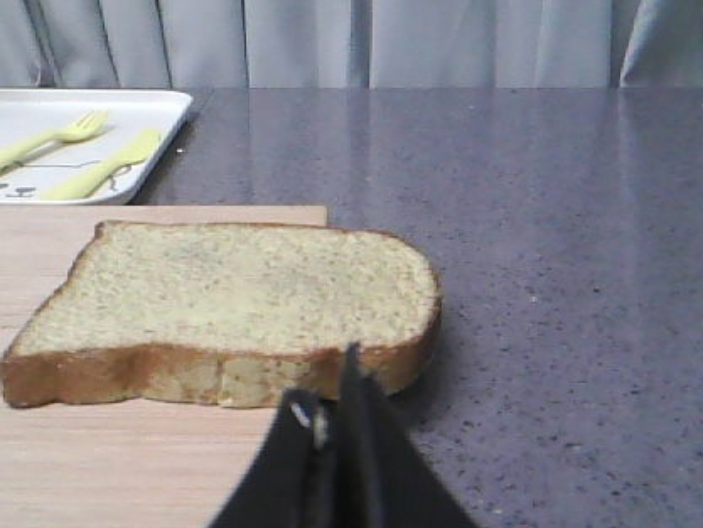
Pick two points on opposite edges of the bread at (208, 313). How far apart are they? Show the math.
Actual size ≈ 14.1 cm
Edges: (34, 313), (439, 313)
Size in pixels = 439 - 34 = 405 px
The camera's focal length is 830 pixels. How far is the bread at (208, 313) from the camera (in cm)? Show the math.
Distance = focal length * actual size / size in pixels = 830 * 14.1 / 405 = 28.9 cm
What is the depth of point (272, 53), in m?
0.753
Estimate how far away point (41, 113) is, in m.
0.659
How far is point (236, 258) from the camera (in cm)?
32.9
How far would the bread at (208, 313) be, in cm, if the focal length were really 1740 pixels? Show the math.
Distance = focal length * actual size / size in pixels = 1740 * 14.1 / 405 = 60.6 cm
